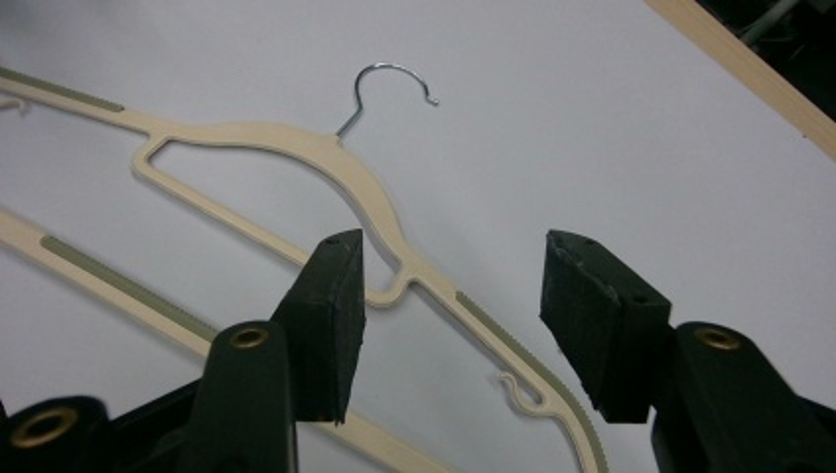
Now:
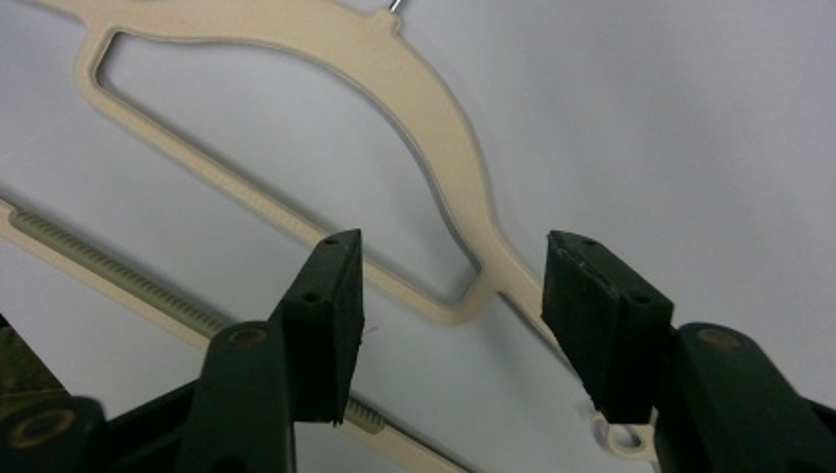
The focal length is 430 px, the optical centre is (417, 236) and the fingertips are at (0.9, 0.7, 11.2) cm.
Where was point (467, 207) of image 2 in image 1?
[386, 228]
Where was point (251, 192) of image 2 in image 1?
[243, 224]
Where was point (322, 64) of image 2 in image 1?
[297, 157]
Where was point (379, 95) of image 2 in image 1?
[331, 171]
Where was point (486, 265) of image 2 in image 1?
[403, 262]
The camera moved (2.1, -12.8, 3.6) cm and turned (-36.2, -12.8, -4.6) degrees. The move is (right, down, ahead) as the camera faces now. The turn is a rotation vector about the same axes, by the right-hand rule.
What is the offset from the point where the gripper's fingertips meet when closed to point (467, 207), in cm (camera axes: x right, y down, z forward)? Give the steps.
Match in image 1: (386, 228)
Lens distortion: small
Corrected for the turn = (386, 228) rotated by (36.2, 12.8, 4.6) degrees = (505, -93)
Parallax in y = -93 - 207 = -300 px
Pixels from centre = -93 - 236 = -329 px
Depth = (focal length * move down - pixels from centre * move ahead) / parallax = (430 * (-12.8) - (-329) * 3.6) / (-300) = (-5504 - (-1184.4)) / (-300) = -4319.6 / (-300) = 14.4 cm
Right of the camera = (x - centre x) * depth / focal length = (467 - 417) * 14.4 / 430 = 1.7 cm
Down from the camera = (y - centre y) * depth / focal length = (207 - 236) * 14.4 / 430 = -1.0 cm
From the fingertips = (right, down, depth) - fingertips = (1.7, -1.0, 14.4) - (0.9, 0.7, 11.2) = (0.8, -1.7, 3.2) cm
Between the fingers? no
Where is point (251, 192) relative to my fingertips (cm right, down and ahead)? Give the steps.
Match in image 1: (243, 224)
Lens distortion: small
Corrected for the turn = (243, 224) rotated by (36.2, 12.8, 4.6) degrees = (334, -100)
Parallax in y = -100 - 192 = -292 px
Pixels from centre = -100 - 236 = -336 px
Depth = (focal length * move down - pixels from centre * move ahead) / parallax = (430 * (-12.8) - (-336) * 3.6) / (-292) = (-5504 - (-1209.6)) / (-292) = -4294.4 / (-292) = 14.7 cm
Right of the camera = (x - centre x) * depth / focal length = (251 - 417) * 14.7 / 430 = -5.7 cm
Down from the camera = (y - centre y) * depth / focal length = (192 - 236) * 14.7 / 430 = -1.5 cm
From the fingertips = (right, down, depth) - fingertips = (-5.7, -1.5, 14.7) - (0.9, 0.7, 11.2) = (-6.6, -2.2, 3.5) cm
Between the fingers? no
